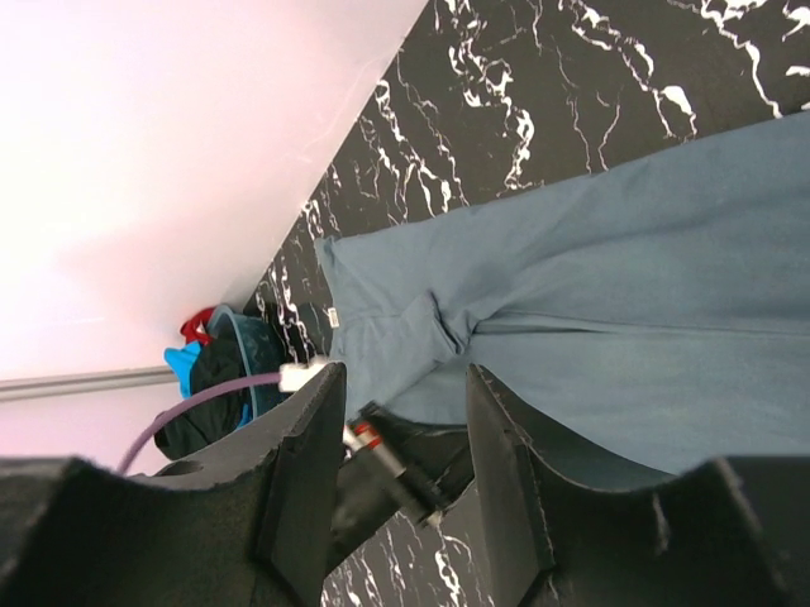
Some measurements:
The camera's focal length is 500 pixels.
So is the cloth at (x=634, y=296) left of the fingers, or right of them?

right

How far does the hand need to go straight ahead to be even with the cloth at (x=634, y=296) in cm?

15

